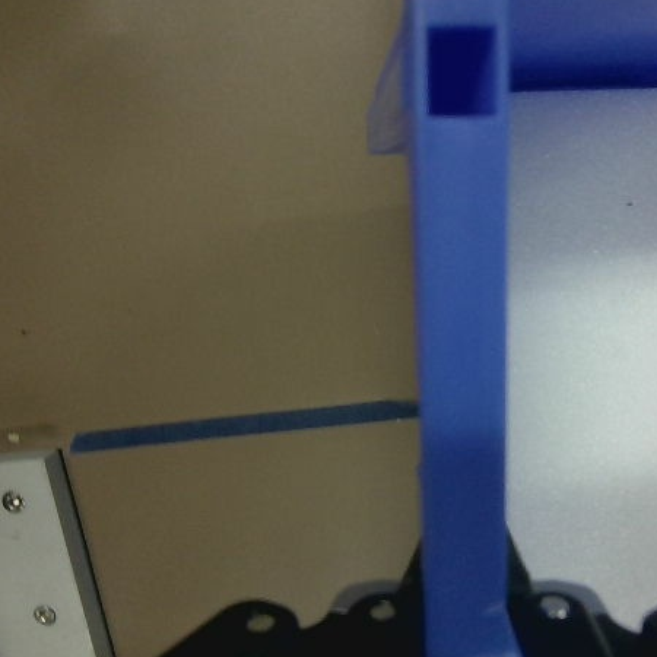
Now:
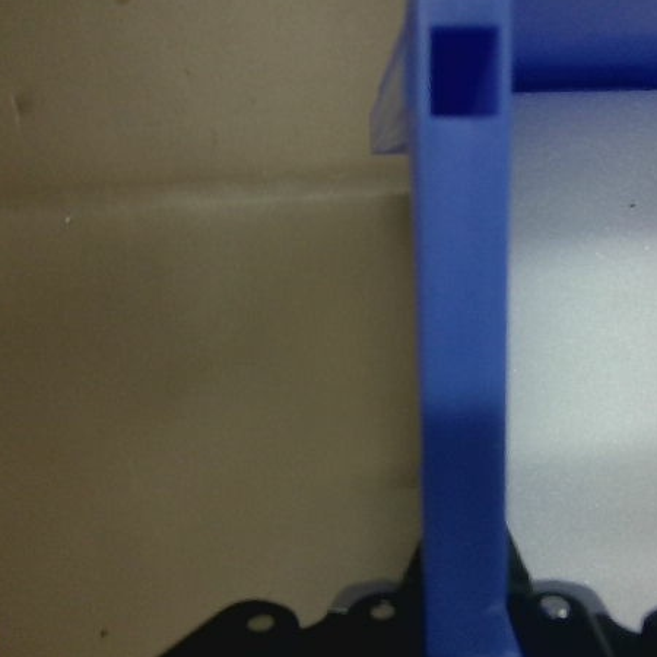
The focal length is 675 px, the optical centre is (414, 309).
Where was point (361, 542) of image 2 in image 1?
[257, 237]
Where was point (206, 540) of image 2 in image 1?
[109, 243]
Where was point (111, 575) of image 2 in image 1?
[25, 284]
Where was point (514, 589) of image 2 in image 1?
on the gripper
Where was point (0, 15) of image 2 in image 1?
out of view
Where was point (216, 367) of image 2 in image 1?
[99, 59]
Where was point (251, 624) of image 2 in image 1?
on the gripper
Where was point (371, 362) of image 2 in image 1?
[248, 43]
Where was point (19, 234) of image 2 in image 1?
out of view
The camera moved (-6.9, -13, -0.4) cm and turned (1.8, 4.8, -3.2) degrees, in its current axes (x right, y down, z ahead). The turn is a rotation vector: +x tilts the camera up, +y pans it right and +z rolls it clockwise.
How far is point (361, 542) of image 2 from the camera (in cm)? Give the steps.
Same point in image 1: (257, 237)
Lens distortion: small
Without the rotation = (257, 237) rotated by (-1.8, -4.8, 3.2) degrees = (200, 247)
Parallax in y = 247 - 542 = -295 px
Pixels from centre = 247 - 309 = -62 px
Depth = (focal length · move down - pixels from centre · move ahead) / parallax = (675 · (-13) - (-62) · (-0.4)) / (-295) = (-8775 - 24.8) / (-295) = -8799.8 / (-295) = 29.8 cm
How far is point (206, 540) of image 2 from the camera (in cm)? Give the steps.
Same point in image 1: (109, 243)
Lens distortion: small
Without the rotation = (109, 243) rotated by (-1.8, -4.8, 3.2) degrees = (43, 243)
Parallax in y = 243 - 540 = -297 px
Pixels from centre = 243 - 309 = -66 px
Depth = (focal length · move down - pixels from centre · move ahead) / parallax = (675 · (-13) - (-66) · (-0.4)) / (-297) = (-8775 - 26.4) / (-297) = -8801.4 / (-297) = 29.6 cm
